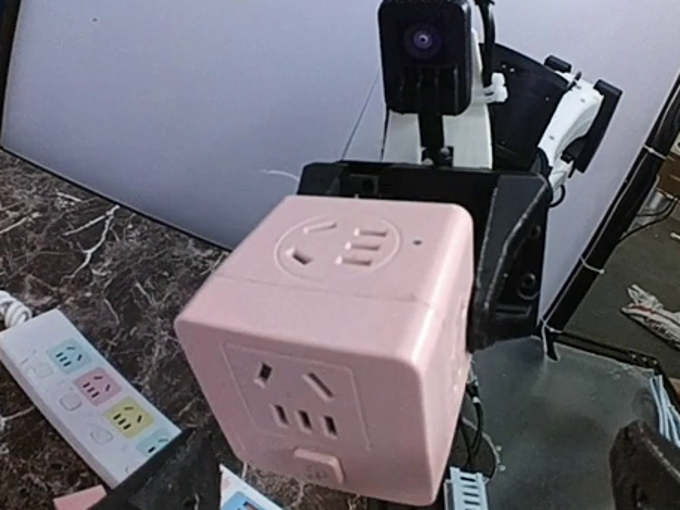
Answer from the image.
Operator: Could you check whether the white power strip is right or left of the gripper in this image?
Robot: Left.
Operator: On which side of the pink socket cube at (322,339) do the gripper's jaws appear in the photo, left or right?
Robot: Right.
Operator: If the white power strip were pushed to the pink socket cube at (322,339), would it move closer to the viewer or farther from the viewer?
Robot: Closer.
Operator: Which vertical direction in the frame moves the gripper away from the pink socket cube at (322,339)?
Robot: Down.
